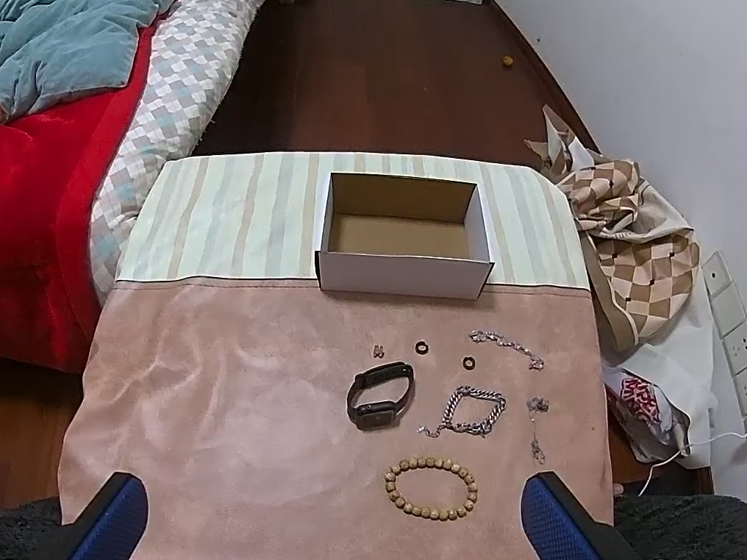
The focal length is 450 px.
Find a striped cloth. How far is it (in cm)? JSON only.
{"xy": [221, 217], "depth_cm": 55.6}
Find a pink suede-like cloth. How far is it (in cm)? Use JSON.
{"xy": [217, 386], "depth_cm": 45.1}
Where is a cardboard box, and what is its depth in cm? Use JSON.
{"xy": [393, 234], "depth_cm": 53.7}
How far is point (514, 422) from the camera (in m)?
0.429
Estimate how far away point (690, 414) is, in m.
0.644
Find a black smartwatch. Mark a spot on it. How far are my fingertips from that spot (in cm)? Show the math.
Where the fingertips would meet: at (333, 460), depth ~ 13.1 cm
Black smartwatch: at (368, 416), depth ~ 41.4 cm
Ahead = object depth - fingertip depth = 41.4 - 13.1 = 28.3 cm
Right of the fingertips ~ 3.2 cm
Down from the fingertips ~ 3.3 cm
Total distance = sqrt(ahead**2 + right**2 + down**2) = sqrt(28.3**2 + 3.2**2 + 3.3**2) = 28.7 cm
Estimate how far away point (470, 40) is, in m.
1.647
